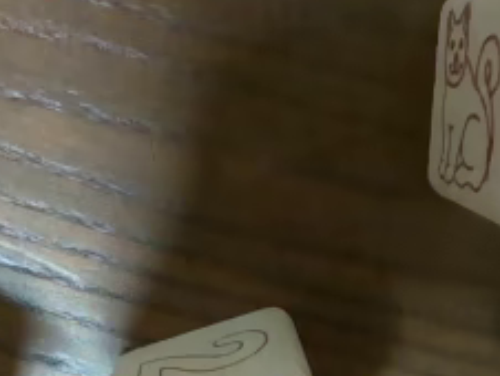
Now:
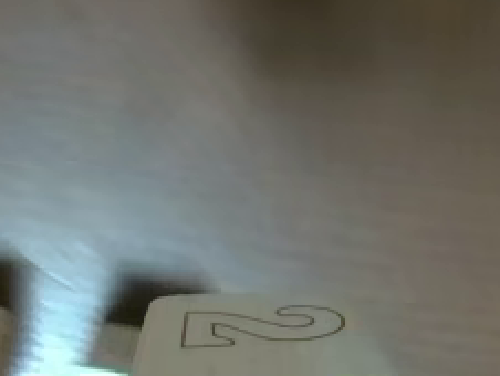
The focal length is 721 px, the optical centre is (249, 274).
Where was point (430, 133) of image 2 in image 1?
out of view
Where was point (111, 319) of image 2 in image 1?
out of view
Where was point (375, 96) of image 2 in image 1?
out of view
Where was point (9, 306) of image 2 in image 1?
out of view
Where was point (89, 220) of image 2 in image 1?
out of view
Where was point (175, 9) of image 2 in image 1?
out of view
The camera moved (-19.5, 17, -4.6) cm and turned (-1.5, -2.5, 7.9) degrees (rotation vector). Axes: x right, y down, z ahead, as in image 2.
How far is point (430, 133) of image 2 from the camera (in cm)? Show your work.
Match in image 1: out of view, so can't triangulate
Estimated depth ≈ 19.4 cm
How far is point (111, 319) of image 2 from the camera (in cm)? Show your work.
Match in image 1: out of view, so can't triangulate
Estimated depth ≈ 20.3 cm
